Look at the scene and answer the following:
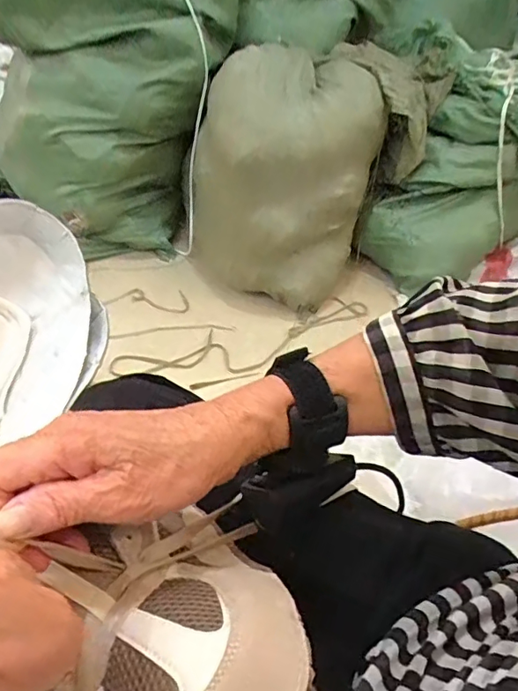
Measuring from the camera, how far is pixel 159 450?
237mm

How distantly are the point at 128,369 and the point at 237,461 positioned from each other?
2.772 ft

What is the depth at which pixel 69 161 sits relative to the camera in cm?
119.7

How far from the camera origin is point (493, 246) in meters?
1.129

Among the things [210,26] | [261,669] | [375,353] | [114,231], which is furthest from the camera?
[114,231]

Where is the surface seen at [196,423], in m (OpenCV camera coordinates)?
(-0.031, 0.038, 0.253)

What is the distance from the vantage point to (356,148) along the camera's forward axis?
3.499 feet

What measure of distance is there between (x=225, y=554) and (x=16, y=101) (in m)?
1.305

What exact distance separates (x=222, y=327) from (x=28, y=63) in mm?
759

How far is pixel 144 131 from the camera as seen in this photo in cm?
116.5

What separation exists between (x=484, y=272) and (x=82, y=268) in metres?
0.975

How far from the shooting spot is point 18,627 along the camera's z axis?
17.1cm

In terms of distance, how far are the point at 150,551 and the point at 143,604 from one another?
0.107 ft

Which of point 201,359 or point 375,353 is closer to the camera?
point 375,353

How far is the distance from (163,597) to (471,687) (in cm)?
14.9

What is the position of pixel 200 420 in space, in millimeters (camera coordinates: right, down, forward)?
(-29, 37, 255)

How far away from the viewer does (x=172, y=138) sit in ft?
3.936

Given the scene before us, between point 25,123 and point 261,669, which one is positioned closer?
point 261,669

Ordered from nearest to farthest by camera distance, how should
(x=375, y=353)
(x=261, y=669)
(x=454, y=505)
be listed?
(x=261, y=669) → (x=375, y=353) → (x=454, y=505)

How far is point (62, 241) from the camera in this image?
0.452 meters

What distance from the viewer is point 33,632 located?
175 millimetres

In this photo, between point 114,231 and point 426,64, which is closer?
point 426,64

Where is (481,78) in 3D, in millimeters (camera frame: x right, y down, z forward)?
(437, -524, 1010)
